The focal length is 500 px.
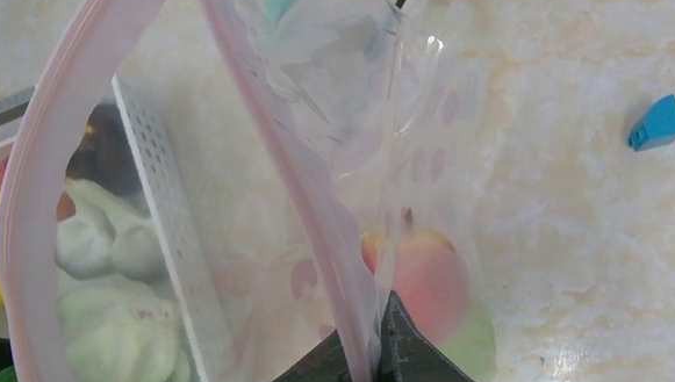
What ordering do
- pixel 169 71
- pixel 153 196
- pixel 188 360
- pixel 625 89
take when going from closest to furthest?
pixel 188 360, pixel 153 196, pixel 625 89, pixel 169 71

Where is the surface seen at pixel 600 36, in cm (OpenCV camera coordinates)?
(22.8, -13.5, 42.3)

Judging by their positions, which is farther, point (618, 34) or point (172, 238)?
point (618, 34)

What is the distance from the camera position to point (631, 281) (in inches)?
14.60

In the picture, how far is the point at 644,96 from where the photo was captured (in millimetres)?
403

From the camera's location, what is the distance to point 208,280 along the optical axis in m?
0.43

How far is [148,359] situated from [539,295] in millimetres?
290

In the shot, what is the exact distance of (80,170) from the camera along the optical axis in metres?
0.41

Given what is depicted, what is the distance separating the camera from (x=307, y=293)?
425 millimetres

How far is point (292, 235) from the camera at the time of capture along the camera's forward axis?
0.44m

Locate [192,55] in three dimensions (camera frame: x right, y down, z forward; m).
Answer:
(-0.135, -0.128, 0.503)

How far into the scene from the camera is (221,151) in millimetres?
473

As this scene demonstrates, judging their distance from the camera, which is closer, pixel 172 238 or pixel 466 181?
pixel 172 238

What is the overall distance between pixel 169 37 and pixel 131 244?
0.672 feet

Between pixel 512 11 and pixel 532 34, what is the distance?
0.03 m

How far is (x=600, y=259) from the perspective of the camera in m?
0.38

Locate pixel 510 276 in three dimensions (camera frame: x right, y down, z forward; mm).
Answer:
(141, 70, 392)

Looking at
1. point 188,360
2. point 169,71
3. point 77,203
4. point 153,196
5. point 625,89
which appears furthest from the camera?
point 169,71

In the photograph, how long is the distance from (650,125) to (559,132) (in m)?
0.07

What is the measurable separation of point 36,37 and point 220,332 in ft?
1.19

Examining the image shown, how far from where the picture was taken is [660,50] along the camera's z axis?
40.9cm

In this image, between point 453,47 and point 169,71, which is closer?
point 453,47

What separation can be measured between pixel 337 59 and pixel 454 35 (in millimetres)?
115
